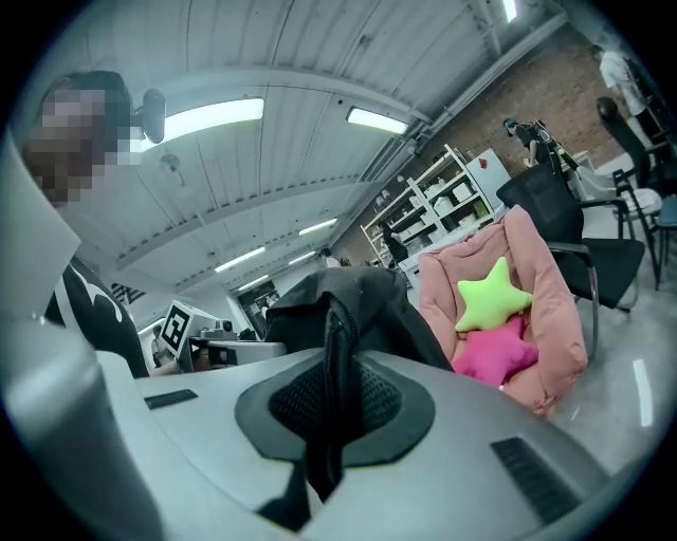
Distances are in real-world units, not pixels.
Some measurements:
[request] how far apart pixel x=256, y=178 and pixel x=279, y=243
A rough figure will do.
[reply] 2.5 m
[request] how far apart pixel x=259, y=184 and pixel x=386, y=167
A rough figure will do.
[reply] 2.8 m
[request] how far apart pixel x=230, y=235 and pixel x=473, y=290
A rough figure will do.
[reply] 3.9 m
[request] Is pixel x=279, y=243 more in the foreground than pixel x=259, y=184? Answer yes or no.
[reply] No
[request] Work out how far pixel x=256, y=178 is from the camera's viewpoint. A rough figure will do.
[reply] 2.1 m
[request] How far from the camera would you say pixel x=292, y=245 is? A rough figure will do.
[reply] 5.0 m
